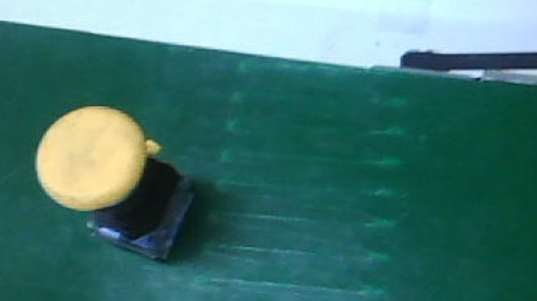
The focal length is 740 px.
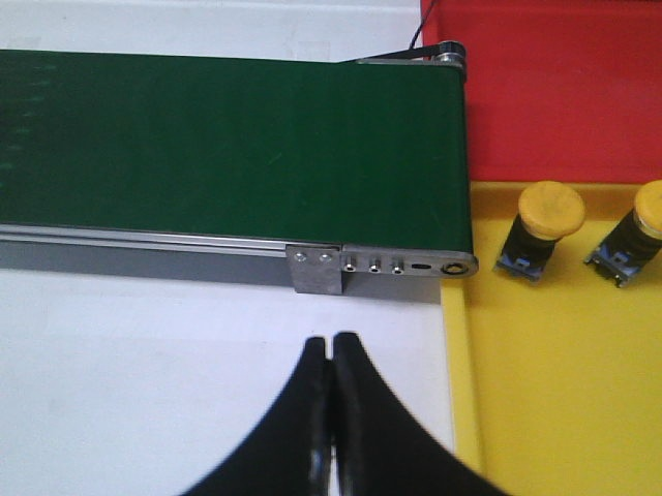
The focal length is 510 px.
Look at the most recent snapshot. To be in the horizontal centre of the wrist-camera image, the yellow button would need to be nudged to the left.
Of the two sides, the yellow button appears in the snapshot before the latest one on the left.
